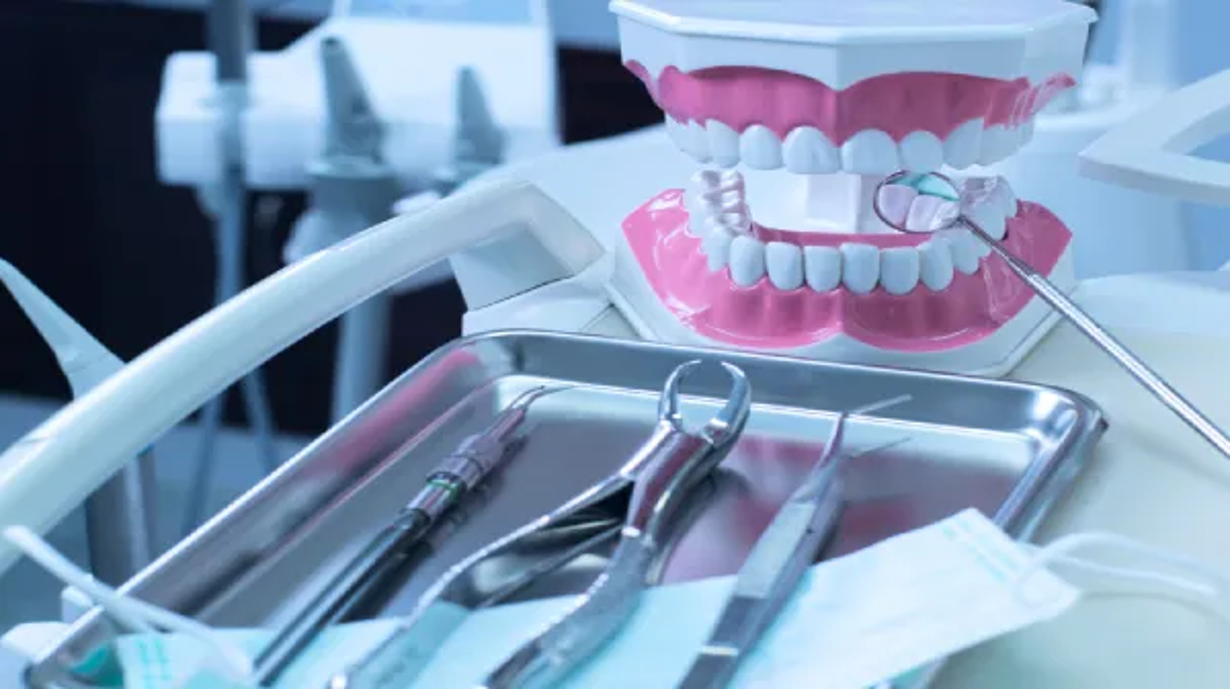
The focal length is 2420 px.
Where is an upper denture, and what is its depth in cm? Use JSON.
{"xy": [847, 103], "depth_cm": 59.0}
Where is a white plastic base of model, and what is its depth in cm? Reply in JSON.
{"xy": [853, 349], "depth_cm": 60.4}
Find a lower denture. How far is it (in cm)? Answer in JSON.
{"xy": [833, 306], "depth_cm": 61.0}
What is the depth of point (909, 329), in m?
0.61
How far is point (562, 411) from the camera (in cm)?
58.6
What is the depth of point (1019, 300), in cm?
62.3
